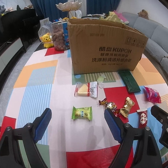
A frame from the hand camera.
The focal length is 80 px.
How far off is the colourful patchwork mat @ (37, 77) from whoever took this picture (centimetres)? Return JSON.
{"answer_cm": 24.2}

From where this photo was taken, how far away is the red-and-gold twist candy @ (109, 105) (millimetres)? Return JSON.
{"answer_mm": 167}

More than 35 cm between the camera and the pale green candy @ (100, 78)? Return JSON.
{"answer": false}

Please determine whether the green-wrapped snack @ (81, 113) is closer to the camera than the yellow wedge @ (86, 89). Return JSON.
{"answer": true}

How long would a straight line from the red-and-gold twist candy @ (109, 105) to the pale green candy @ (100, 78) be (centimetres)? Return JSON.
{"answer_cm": 8.4}

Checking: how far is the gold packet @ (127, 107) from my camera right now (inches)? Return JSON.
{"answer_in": 6.5}

